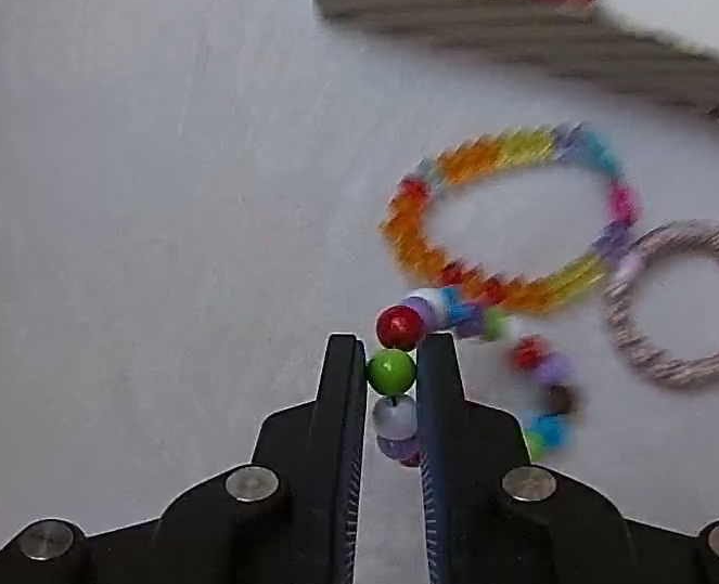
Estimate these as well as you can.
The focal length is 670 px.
Along the viewing direction, how far away is the spot at column 384, row 375?
a. 3.3 in
b. 5.0 in
=> b
How far back from the lens is the spot at column 596, row 515?
a. 3.0 in
b. 5.2 in
=> a
Find the distance between the spot at column 572, row 312 and the camera.
a. 3.9 in
b. 7.5 in
=> b
From the spot at column 596, row 515, how far is the spot at column 183, row 76?
a. 25.5 in
b. 6.7 in
c. 3.5 in
d. 13.1 in
=> b
What's the distance to the spot at column 709, row 510 from the camera position?
a. 3.3 in
b. 7.2 in
c. 1.5 in
=> b
Would you say the spot at column 513, row 405 sits under 20 in away from the camera?
a. No
b. Yes
=> b
